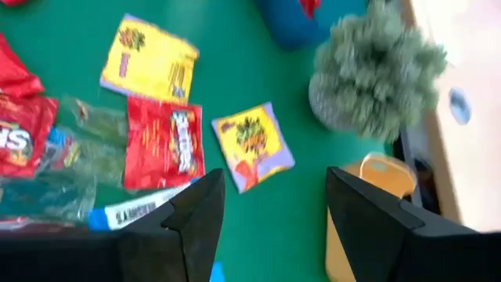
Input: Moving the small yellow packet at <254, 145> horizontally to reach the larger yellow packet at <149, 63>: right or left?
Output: left
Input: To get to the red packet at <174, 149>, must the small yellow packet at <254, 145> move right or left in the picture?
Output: left
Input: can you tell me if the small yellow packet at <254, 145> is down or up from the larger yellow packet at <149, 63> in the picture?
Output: down
